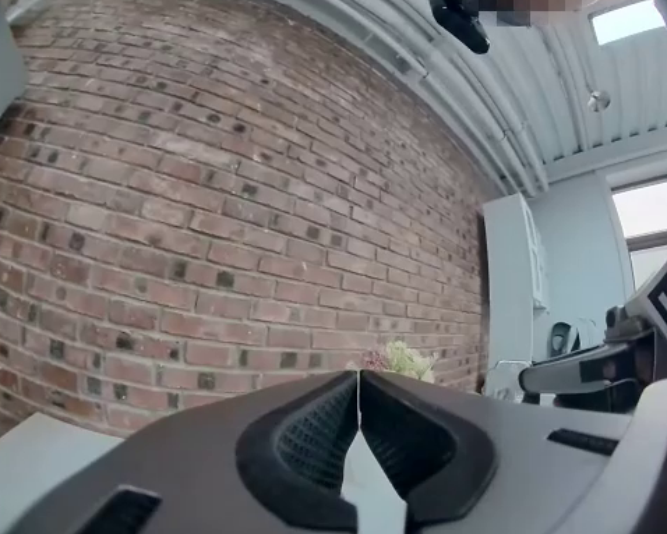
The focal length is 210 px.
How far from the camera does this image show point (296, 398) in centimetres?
7.4

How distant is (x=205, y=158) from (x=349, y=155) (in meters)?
0.491

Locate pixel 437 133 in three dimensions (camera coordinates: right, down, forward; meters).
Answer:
(0.689, -0.927, 1.201)

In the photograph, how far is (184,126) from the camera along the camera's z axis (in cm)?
46.4

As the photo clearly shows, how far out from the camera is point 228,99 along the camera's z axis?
0.531 metres

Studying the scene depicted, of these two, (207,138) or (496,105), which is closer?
(207,138)

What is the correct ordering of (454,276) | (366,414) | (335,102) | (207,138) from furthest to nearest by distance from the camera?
(454,276)
(335,102)
(207,138)
(366,414)

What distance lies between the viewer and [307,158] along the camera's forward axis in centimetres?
65.0

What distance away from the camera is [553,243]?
1550 millimetres

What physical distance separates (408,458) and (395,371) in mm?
312

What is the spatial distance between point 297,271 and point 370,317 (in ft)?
0.950

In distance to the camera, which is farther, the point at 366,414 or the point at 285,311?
the point at 285,311

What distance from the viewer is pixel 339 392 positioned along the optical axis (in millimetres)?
86

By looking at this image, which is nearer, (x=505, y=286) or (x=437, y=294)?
(x=437, y=294)

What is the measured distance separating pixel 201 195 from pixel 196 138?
0.175 m

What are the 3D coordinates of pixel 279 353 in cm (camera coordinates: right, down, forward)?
(-14.2, 22.3, 52.4)

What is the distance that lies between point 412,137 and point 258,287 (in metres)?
1.091

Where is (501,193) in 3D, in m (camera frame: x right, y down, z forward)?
(1.824, -0.831, 1.836)

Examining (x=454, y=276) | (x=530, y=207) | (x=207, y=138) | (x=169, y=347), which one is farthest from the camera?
(x=530, y=207)

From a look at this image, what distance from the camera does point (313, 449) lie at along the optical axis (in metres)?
0.065

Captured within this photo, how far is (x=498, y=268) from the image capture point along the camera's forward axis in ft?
3.495

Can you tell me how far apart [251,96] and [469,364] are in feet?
5.208

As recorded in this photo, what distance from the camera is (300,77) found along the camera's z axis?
681mm
